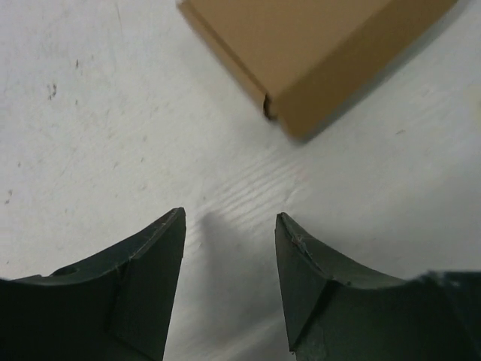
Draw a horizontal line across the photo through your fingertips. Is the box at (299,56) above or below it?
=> The box at (299,56) appears above the fingertips in the photo.
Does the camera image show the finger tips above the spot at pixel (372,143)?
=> No.
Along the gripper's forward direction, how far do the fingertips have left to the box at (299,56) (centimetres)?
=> Approx. 6.0 cm.
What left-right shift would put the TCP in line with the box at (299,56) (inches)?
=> Close to 1.3 in to the right.
